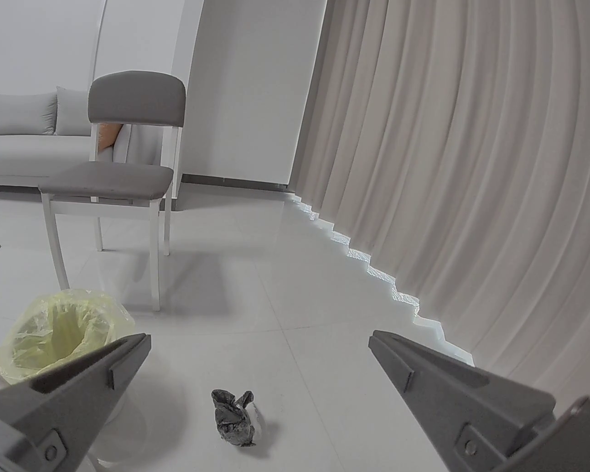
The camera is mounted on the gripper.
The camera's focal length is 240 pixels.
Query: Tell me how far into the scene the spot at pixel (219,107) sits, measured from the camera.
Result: The z-distance from the camera to the spot at pixel (219,107) is 6 feet.
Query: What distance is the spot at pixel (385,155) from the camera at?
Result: From the viewpoint of this photo, the spot at pixel (385,155) is 4 feet away.
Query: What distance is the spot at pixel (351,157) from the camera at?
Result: Along the camera's viewing axis, the spot at pixel (351,157) is 5 feet out.
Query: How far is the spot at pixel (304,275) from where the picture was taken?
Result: In this image, the depth of the spot at pixel (304,275) is roughly 4 feet.
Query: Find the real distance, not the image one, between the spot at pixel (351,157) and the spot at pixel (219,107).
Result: Taking depth into account, the spot at pixel (351,157) and the spot at pixel (219,107) are 4 feet apart.
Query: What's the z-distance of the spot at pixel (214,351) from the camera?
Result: The camera depth at the spot at pixel (214,351) is 2 feet.
